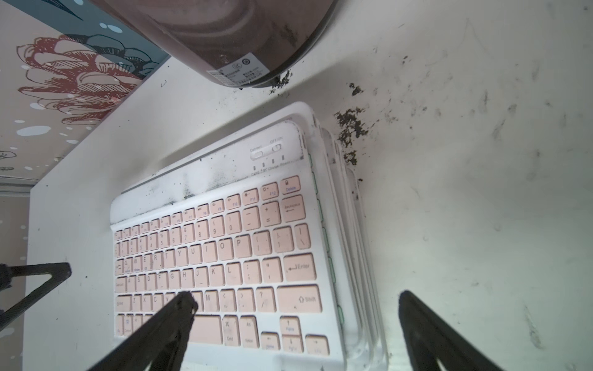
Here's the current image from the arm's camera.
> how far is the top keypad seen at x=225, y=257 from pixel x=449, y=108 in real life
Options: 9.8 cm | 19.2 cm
19.2 cm
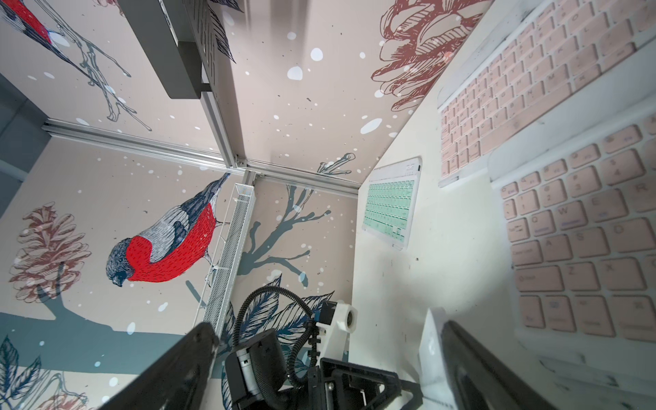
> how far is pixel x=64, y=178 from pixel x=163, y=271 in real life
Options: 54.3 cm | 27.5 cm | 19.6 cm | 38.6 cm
38.6 cm
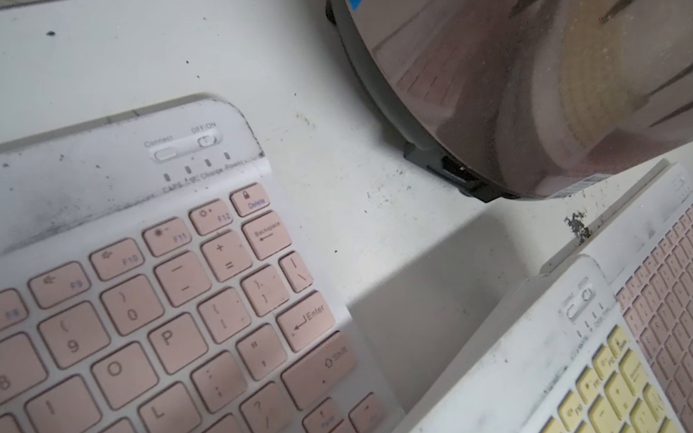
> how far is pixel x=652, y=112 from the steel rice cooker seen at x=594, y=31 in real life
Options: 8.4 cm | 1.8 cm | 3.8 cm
3.8 cm
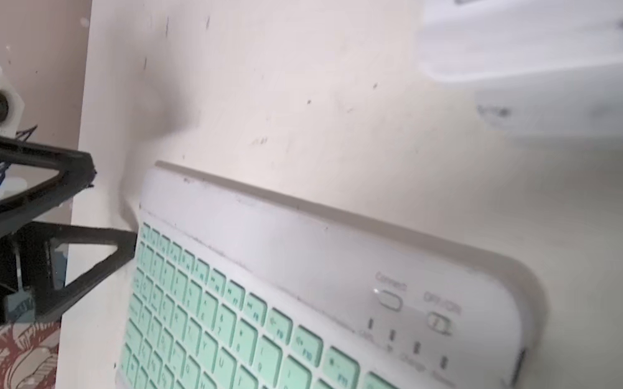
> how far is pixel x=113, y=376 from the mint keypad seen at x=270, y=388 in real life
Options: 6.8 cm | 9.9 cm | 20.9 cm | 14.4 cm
20.9 cm
